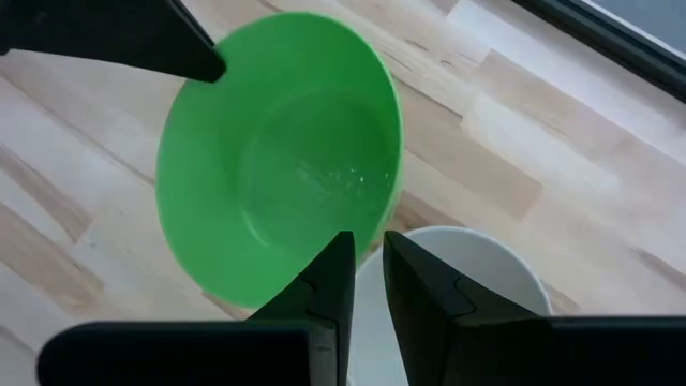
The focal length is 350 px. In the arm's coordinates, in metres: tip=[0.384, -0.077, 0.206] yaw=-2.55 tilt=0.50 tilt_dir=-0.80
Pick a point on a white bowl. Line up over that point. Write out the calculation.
White bowl: at (463, 247)
Spot straight below the gripper: (375, 242)
Error right in the picture: about 0.065 m
Error up in the picture: about -0.003 m
Picture right, in the arm's axes = (cos(yaw), sin(yaw)) = (cos(-2.55), sin(-2.55)) = (-0.830, -0.558)
Picture up, in the arm's axes = (-sin(yaw), cos(yaw)) = (0.558, -0.830)
Move = error right * picture right + error up * picture up = 0.065 * (-0.830, -0.558) + (-0.003) * (0.558, -0.830) = (-0.056, -0.034) m
Target = tip + move = (0.384, -0.077) + (-0.056, -0.034) = (0.328, -0.111) m
Distance to move = sqrt((-0.056)^2 + (-0.034)^2) = 0.066 m
Lined up already (within 0.02 m)? 0.066 >= 0.02, so no
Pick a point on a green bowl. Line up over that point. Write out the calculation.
Green bowl: at (280, 156)
Spot straight below the gripper: (375, 242)
Error right in the picture: about -0.049 m
Error up in the picture: about 0.046 m
Picture right, in the arm's axes = (cos(yaw), sin(yaw)) = (cos(-2.55), sin(-2.55)) = (-0.830, -0.558)
Picture up, in the arm's axes = (-sin(yaw), cos(yaw)) = (0.558, -0.830)
Move = error right * picture right + error up * picture up = -0.049 * (-0.830, -0.558) + 0.046 * (0.558, -0.830) = (0.066, -0.011) m
Target = tip + move = (0.384, -0.077) + (0.066, -0.011) = (0.450, -0.088) m
Distance to move = sqrt(0.066^2 + (-0.011)^2) = 0.067 m
Lined up already (within 0.02 m)? 0.067 >= 0.02, so no
